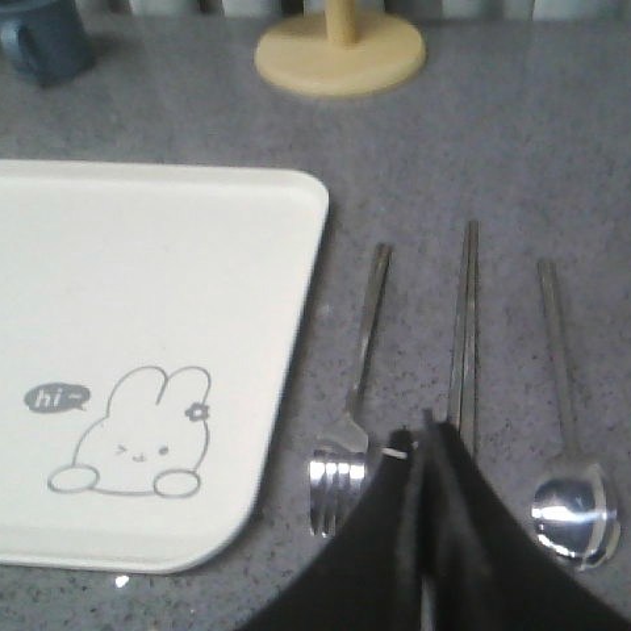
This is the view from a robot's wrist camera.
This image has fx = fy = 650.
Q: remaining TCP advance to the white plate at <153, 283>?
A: 26.1 centimetres
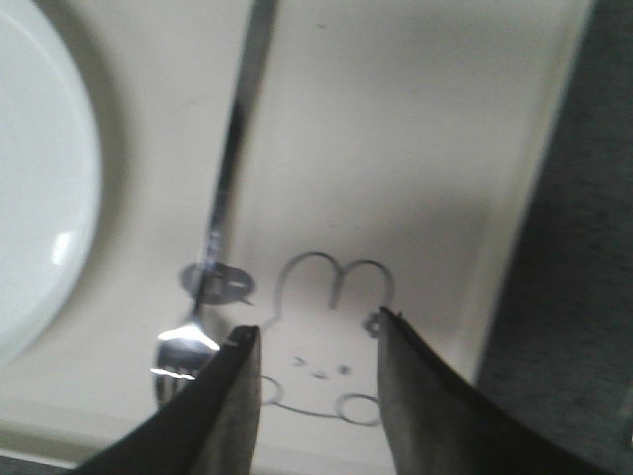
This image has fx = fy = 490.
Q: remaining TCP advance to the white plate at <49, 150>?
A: 9.7 centimetres
